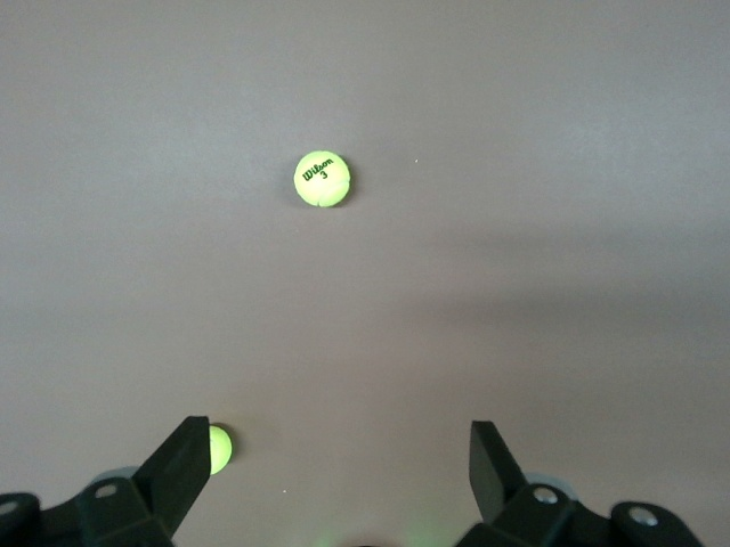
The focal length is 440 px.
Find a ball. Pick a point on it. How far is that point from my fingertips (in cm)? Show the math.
Where the fingertips would meet: pixel (340, 445), depth ~ 16.4 cm
Ball: pixel (323, 173), depth ~ 52.5 cm
Ahead = object depth - fingertip depth = 52.5 - 16.4 = 36.1 cm
Right of the fingertips ~ -4.3 cm
Down from the fingertips ~ -18.7 cm
Straight-line distance = sqrt(ahead**2 + right**2 + down**2) = sqrt(36.1**2 + (-4.3)**2 + (-18.7)**2) = 40.9 cm
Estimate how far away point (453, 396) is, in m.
0.644
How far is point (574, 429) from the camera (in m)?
0.649
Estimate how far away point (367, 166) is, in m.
0.582
